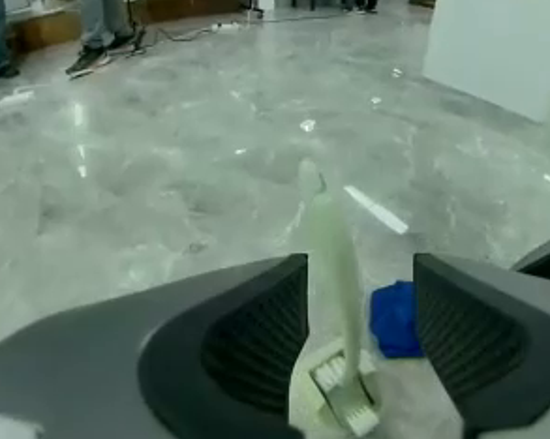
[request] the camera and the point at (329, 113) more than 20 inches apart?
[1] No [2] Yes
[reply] 2
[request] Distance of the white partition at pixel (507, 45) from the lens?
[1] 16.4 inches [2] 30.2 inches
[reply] 2
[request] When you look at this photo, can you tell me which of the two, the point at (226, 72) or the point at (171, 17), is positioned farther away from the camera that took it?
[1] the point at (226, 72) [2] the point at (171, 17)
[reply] 2
